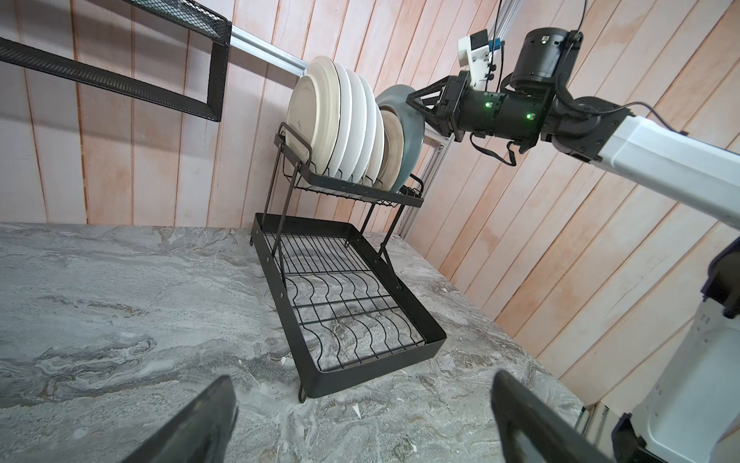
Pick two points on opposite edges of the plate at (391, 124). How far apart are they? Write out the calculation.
Actual size ≈ 13.3 cm
Opposite edges: (386, 190), (393, 114)
Apparent size = √((393 − 386)² + (190 − 114)²) = 76 px
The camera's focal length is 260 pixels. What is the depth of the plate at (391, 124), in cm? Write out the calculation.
Depth = focal length × actual size ÷ apparent size = 260 × 13.3 ÷ 76 = 45.5 cm
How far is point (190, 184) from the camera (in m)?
0.573
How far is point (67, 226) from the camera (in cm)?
46.0
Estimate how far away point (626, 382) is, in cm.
61.2
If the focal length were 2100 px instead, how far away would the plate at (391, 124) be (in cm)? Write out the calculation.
Depth = focal length × actual size ÷ apparent size = 2100 × 13.3 ÷ 76 = 367.5 cm
